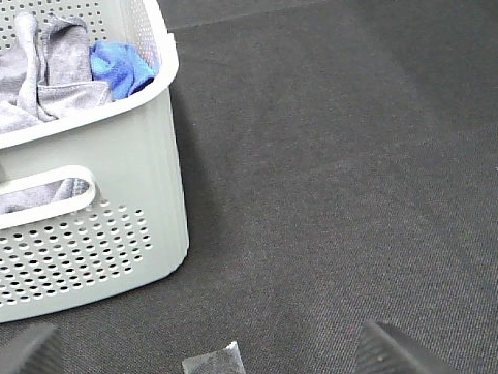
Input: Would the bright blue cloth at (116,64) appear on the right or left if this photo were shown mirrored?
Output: right
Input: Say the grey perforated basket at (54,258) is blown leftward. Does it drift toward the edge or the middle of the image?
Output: the edge
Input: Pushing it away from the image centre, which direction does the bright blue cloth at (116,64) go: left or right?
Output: left
